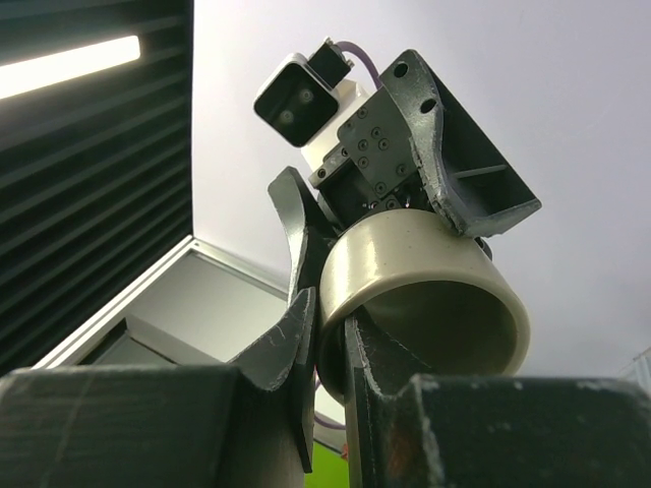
distance camera point (106, 168)
Use meters. Reply in plain English.
Answer:
About 2.1 metres from the camera.
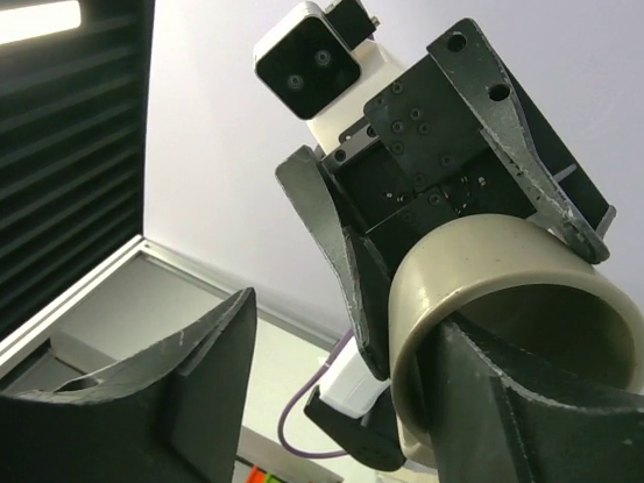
distance camera point (36, 278)
Use meters. Reply in plain English.
Answer:
About 2.5 metres from the camera.
